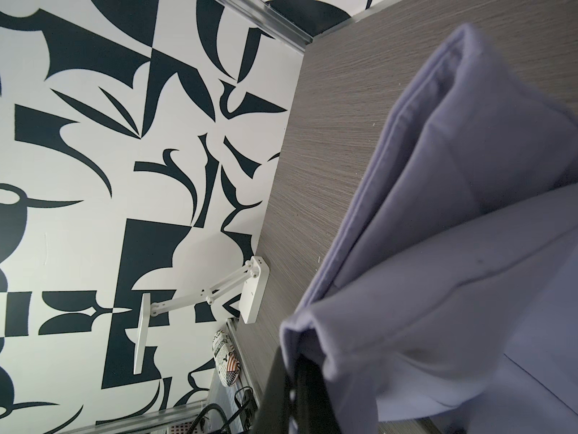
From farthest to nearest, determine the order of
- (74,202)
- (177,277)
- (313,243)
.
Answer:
(177,277), (74,202), (313,243)

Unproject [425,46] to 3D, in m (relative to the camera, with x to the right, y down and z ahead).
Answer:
(0.173, -0.200, 0.299)

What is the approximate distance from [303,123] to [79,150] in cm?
43.1

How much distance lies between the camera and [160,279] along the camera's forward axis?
61.6 centimetres

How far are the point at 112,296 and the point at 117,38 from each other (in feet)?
1.63

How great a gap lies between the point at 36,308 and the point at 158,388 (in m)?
0.37

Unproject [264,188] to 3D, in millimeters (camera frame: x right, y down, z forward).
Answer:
(-66, -71, 666)

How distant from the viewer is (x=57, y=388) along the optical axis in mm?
582

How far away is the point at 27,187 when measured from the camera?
1.500 ft

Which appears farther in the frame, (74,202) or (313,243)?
(74,202)

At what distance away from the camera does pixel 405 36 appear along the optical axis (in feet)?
1.09

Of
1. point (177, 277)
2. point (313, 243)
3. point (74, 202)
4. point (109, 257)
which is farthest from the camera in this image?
point (177, 277)

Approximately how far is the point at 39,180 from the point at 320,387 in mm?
614

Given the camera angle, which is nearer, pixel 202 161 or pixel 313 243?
pixel 313 243

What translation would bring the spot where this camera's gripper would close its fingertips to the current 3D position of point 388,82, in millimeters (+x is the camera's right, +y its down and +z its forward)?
(138, -230, 247)

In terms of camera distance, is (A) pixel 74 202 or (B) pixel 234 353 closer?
(A) pixel 74 202

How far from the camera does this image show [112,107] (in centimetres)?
47.9

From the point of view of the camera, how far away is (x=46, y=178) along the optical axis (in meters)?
0.47

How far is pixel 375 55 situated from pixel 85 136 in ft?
1.75

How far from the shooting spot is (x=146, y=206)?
1.819 ft

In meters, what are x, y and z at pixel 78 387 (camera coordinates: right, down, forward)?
(-0.503, 0.380, 0.602)

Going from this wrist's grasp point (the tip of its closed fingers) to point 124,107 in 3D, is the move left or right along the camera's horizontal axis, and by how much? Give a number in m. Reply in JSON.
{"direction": "left", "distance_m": 0.322}

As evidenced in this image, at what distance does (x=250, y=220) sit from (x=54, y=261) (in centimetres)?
40.7

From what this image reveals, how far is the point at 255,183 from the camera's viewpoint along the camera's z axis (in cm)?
65.2

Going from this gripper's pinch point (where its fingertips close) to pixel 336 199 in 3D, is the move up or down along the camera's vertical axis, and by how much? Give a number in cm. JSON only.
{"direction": "up", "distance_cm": 7.8}

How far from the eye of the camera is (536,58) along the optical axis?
0.665ft

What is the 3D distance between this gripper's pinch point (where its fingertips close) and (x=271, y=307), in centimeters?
46.2
